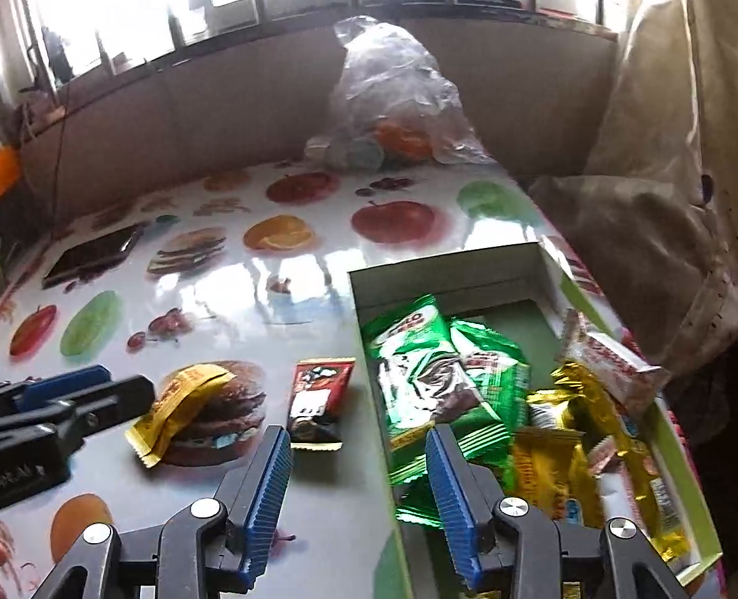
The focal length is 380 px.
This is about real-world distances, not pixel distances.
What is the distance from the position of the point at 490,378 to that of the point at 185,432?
188mm

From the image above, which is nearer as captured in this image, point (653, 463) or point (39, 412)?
point (39, 412)

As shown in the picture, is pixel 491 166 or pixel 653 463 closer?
pixel 653 463

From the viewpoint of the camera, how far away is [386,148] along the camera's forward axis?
0.450 m

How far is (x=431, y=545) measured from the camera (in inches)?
5.92

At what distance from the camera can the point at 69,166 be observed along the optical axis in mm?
495

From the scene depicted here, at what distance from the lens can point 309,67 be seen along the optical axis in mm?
484

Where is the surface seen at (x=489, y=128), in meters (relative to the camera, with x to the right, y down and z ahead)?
(0.196, -0.282, 0.552)

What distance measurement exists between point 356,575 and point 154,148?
2.122ft

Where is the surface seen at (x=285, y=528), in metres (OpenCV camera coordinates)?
(-0.043, 0.117, 0.165)

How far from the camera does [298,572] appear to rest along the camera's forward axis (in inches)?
5.78

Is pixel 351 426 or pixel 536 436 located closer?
pixel 536 436

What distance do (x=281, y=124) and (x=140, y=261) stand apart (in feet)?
0.982

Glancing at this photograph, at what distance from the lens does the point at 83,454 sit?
199mm

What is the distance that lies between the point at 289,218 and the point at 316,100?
0.243 metres

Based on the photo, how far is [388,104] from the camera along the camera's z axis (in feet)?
1.312

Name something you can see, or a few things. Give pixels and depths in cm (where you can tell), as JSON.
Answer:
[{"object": "black phone", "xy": [94, 255], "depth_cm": 40.0}, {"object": "green-rimmed open box", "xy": [558, 283], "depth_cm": 24.3}, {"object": "red-and-black packet", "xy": [319, 399], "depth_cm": 20.7}, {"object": "yellow snack packet", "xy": [177, 404], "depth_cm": 20.6}, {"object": "curtain", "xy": [693, 165]}]

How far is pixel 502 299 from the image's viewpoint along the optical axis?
0.268 meters
